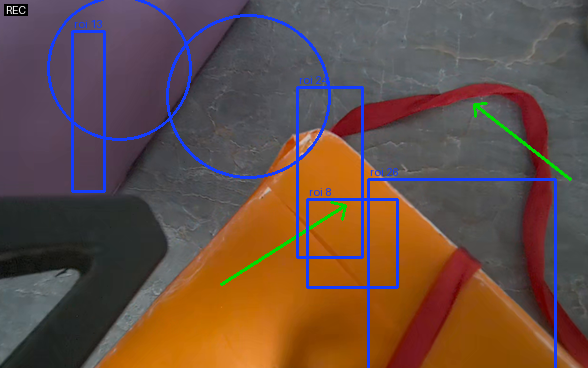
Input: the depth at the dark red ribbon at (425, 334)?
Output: 0.097 m
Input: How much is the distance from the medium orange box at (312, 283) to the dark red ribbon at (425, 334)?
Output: 0.041 m
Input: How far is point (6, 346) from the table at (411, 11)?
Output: 0.414 m
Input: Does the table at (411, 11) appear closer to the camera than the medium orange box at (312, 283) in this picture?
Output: no
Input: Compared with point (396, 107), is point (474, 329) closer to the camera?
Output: yes
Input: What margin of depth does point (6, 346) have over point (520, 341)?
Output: 0.172 m
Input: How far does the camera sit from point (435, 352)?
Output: 0.096 m
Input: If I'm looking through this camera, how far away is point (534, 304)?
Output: 0.183 m
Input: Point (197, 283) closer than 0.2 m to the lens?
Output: yes
